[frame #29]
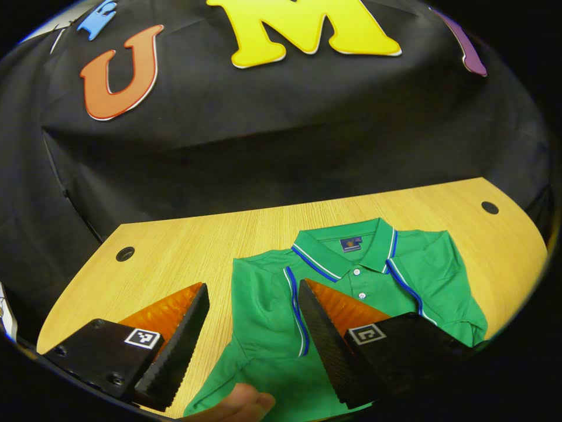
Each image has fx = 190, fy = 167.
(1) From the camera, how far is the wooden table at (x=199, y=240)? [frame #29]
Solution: 13.8 inches
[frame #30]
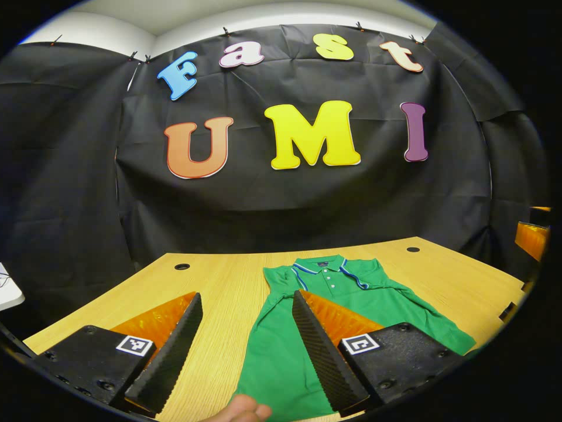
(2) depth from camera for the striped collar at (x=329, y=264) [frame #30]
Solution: 20.3 inches
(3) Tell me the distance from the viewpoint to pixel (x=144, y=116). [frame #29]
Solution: 10.9 inches
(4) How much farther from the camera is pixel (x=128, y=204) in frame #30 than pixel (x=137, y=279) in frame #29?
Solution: 12.6 inches
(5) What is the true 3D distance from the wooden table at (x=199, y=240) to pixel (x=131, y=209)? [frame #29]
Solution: 10.2 inches
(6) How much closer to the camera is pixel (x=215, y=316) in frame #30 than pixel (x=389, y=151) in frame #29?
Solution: 2.4 inches
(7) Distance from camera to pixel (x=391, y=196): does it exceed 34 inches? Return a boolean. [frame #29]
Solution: false
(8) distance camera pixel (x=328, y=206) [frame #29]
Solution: 15.8 inches
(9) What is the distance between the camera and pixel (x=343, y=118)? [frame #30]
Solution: 24.0 inches
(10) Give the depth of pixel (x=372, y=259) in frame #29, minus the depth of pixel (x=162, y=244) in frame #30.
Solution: -15.6 inches
